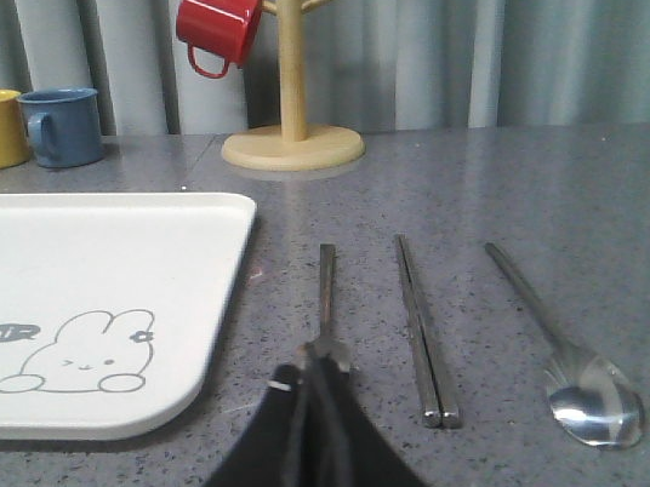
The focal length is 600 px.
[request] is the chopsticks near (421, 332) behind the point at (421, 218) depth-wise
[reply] Nope.
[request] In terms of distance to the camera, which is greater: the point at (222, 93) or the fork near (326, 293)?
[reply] The point at (222, 93).
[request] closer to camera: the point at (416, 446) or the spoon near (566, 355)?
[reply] The point at (416, 446).
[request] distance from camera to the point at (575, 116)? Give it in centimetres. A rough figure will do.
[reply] About 70 centimetres.
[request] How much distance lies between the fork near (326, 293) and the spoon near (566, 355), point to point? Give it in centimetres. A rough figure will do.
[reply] About 13 centimetres.
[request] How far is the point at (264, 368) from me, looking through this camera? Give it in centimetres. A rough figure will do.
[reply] About 28 centimetres.
